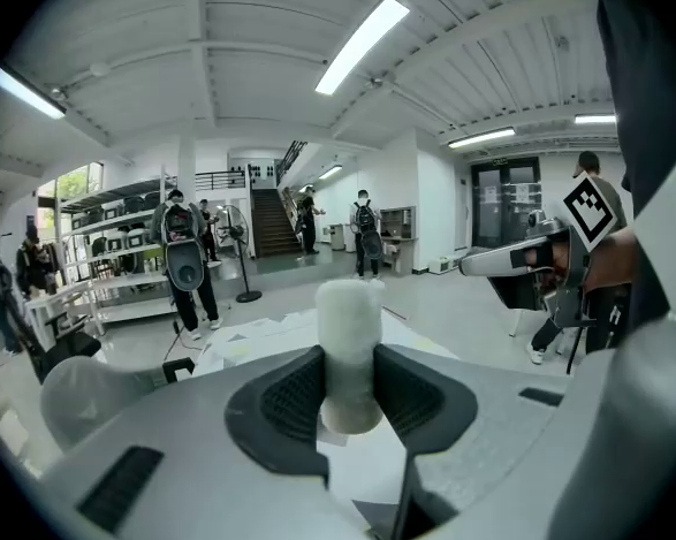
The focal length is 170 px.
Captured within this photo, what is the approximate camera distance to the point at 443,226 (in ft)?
11.014

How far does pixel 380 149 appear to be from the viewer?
3.298m

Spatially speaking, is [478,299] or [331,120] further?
[331,120]

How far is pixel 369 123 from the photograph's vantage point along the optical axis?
2.522 metres

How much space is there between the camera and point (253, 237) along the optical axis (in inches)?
164.02

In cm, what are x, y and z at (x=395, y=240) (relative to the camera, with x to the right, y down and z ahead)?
(108.6, -56.2, 314.5)

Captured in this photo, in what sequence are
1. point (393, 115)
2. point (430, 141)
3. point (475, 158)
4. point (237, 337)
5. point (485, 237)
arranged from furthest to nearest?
1. point (485, 237)
2. point (475, 158)
3. point (430, 141)
4. point (393, 115)
5. point (237, 337)

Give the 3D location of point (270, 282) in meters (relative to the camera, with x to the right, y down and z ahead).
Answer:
(-1.191, 0.228, 2.956)

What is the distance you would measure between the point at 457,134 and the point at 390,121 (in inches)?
55.21

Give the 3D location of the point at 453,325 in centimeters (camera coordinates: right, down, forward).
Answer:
(119.3, 59.2, 157.7)

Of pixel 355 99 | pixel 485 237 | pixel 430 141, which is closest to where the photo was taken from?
pixel 355 99

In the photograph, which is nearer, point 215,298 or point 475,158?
point 215,298

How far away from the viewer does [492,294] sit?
2.023 metres

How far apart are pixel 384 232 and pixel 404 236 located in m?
0.681

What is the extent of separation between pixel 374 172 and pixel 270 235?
3.195 m

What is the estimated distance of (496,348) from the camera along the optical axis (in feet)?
3.640

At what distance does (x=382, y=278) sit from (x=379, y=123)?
2885mm

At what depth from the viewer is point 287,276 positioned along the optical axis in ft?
10.174

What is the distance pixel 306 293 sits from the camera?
2.760m

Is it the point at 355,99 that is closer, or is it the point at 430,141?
the point at 355,99

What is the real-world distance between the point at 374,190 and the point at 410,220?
1291 mm

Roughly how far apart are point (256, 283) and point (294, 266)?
2.652 feet

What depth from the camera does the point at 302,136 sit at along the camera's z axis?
100.36 inches
